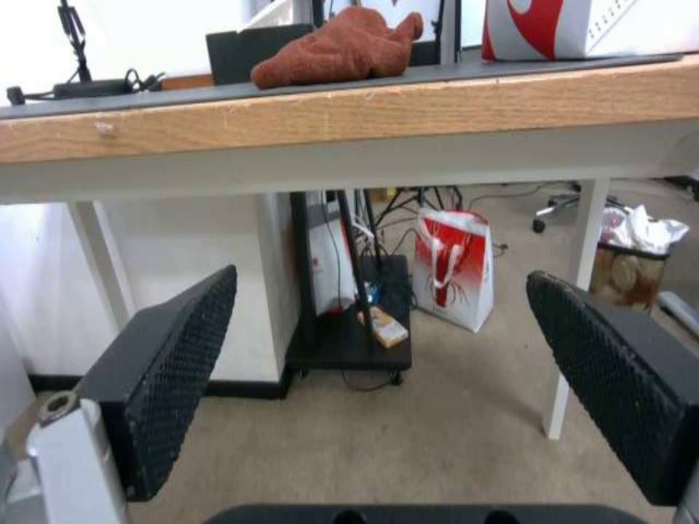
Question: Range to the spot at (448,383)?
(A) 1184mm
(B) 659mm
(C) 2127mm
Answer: (A) 1184mm

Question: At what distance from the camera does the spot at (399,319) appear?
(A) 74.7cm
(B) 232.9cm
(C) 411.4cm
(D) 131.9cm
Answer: (D) 131.9cm

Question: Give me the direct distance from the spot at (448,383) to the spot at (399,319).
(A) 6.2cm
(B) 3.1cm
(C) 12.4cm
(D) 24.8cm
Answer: (D) 24.8cm

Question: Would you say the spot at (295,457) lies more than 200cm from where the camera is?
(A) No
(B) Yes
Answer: (A) No

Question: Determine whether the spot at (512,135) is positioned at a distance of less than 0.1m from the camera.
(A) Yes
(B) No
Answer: (B) No

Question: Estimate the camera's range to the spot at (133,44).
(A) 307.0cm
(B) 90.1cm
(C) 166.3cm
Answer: (B) 90.1cm

